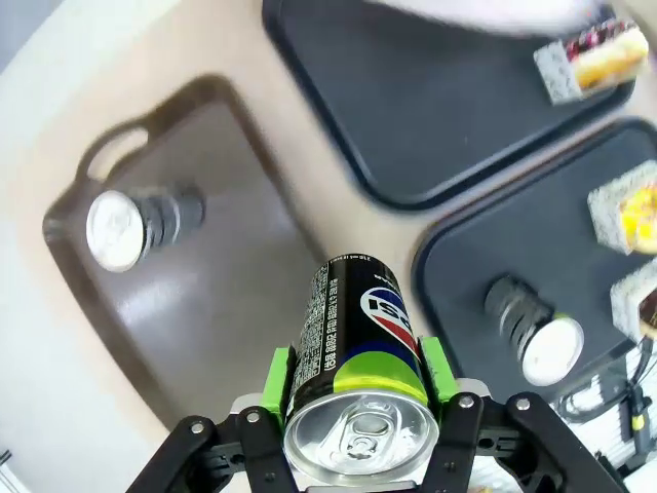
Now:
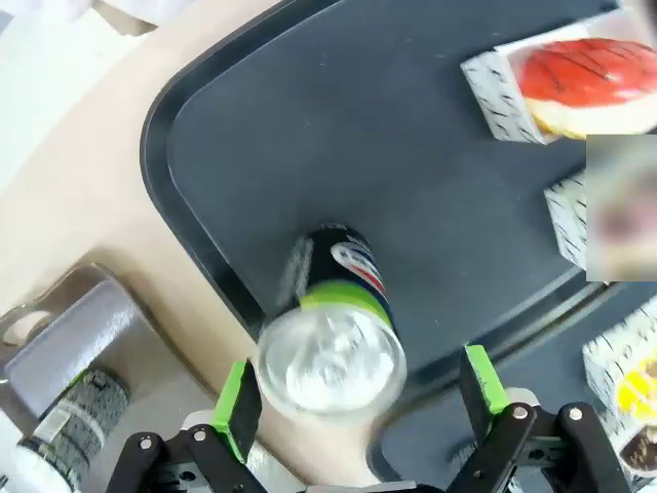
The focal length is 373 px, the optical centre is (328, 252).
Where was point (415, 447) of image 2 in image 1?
[453, 276]
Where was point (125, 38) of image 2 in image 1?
out of view
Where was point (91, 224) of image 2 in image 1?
[208, 62]
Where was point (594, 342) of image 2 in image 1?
[596, 192]
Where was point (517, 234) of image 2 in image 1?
[519, 83]
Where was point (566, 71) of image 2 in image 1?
out of view
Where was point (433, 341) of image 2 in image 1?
[465, 159]
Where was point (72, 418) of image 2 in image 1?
[161, 192]
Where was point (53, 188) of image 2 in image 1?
[178, 38]
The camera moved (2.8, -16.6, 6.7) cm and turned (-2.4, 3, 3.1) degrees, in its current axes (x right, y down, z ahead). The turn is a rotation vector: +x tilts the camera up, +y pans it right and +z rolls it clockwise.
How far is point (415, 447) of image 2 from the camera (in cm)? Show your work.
In image 1: (453, 276)
Lens distortion: too large to triangulate
Estimated depth ≈ 28.7 cm
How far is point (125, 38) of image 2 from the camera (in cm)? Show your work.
In image 1: out of view, so can't triangulate
Estimated depth ≈ 18.8 cm
